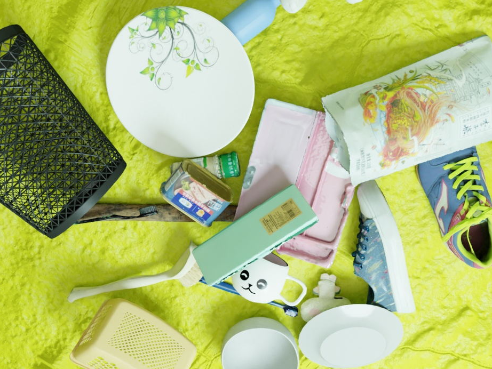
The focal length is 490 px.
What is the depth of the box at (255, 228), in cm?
71.4
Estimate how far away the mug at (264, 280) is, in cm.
79.2
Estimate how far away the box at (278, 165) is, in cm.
75.8
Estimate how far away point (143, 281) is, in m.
0.812
